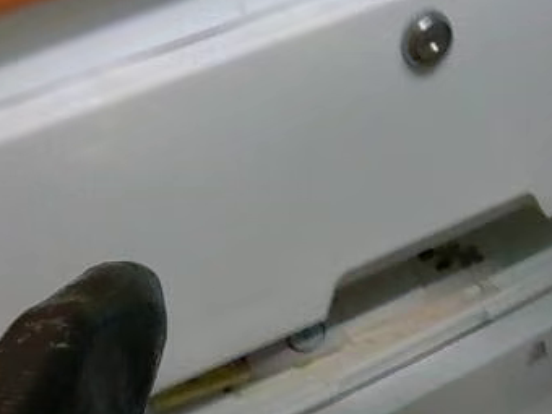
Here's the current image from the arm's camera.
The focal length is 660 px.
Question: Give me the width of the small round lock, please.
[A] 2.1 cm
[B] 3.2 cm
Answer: A

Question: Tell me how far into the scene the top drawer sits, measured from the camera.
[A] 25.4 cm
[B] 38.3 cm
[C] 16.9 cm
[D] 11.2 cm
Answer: A

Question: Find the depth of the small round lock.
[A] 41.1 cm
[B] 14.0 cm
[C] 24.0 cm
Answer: C

